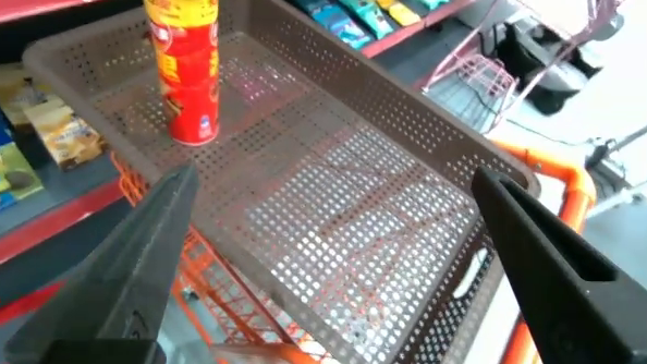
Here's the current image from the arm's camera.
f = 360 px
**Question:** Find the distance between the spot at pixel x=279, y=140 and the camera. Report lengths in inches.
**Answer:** 19.3 inches

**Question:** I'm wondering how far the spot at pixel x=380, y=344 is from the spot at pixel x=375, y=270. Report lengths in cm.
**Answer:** 8.4 centimetres

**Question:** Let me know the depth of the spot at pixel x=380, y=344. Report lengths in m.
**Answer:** 0.365 metres

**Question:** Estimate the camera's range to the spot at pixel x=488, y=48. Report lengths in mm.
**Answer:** 2074 millimetres

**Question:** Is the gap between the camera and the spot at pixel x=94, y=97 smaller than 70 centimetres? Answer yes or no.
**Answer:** Yes

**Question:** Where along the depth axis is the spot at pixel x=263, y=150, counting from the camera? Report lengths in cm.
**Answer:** 47.4 centimetres

